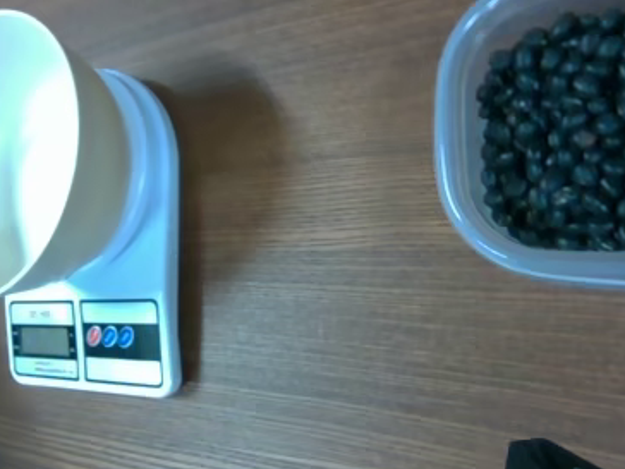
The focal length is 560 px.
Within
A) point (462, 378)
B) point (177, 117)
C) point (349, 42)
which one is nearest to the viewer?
point (462, 378)

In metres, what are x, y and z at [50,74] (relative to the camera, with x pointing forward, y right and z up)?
(0.341, -0.166, 0.102)

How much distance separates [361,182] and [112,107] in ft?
0.478

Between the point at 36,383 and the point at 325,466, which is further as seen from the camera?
the point at 36,383

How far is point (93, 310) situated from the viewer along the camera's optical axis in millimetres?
353

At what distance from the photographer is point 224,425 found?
33.2 cm

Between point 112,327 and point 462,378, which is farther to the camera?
point 112,327

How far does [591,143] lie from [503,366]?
0.113m

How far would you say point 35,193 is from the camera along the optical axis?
1.192ft

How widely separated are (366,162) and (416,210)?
3.9cm

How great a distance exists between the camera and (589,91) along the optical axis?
0.221m

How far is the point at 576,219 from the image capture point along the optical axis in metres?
0.223

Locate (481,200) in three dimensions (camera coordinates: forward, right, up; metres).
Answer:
(0.230, 0.066, 0.013)

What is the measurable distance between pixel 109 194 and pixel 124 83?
0.298 feet

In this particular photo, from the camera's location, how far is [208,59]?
0.365 meters

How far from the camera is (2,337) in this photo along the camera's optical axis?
0.419m

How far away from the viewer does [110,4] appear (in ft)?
1.337

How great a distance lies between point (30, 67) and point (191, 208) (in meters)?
0.136

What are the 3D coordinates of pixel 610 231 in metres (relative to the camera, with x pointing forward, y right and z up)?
(0.216, 0.108, 0.001)

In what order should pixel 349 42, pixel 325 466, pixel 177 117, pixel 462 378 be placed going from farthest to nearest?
pixel 177 117 → pixel 349 42 → pixel 325 466 → pixel 462 378

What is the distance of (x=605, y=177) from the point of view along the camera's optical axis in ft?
0.715

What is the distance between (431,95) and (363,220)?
0.244 ft

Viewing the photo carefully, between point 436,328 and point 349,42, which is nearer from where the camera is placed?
point 436,328
